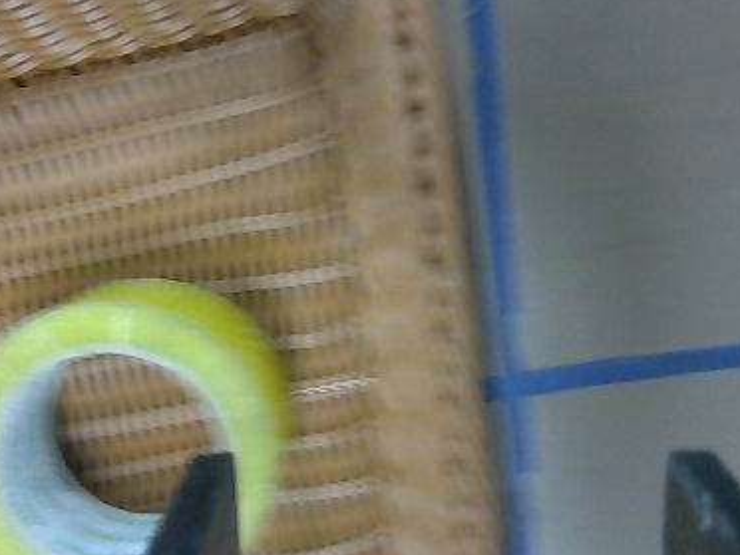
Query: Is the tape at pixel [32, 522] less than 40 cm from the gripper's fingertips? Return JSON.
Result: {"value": true}
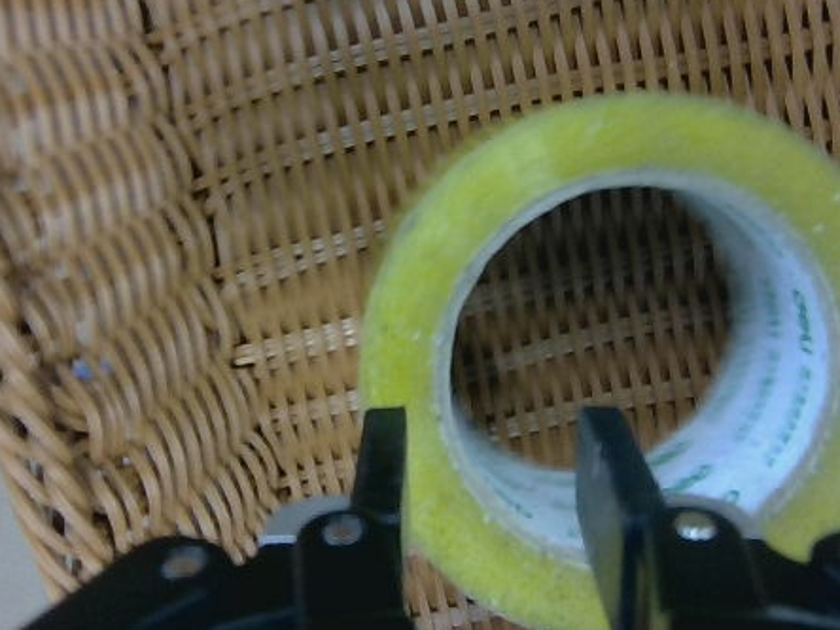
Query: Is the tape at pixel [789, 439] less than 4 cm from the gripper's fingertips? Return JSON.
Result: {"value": false}
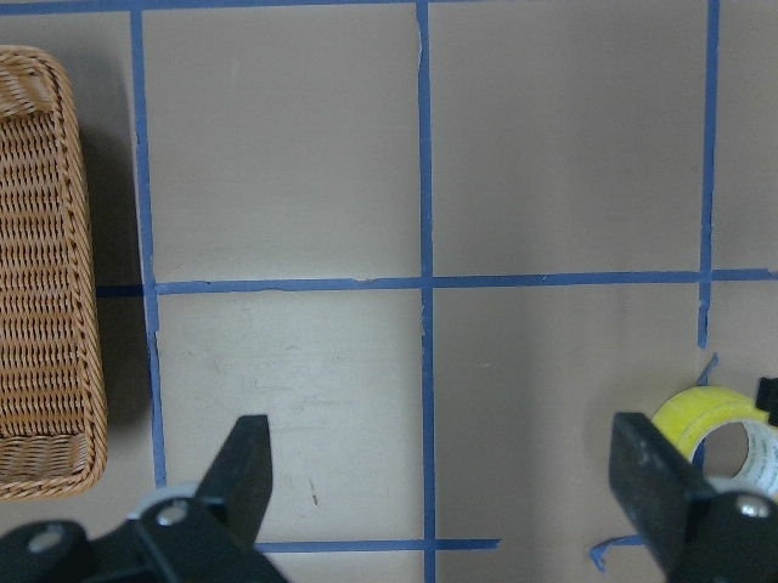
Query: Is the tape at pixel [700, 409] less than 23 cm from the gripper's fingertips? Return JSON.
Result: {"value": false}
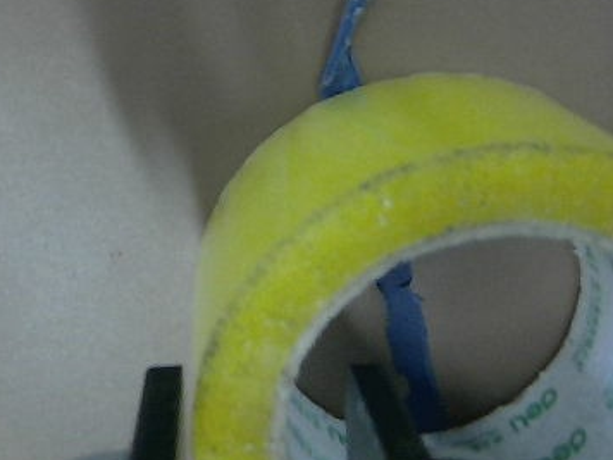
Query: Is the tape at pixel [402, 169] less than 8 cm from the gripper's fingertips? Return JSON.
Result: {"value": true}
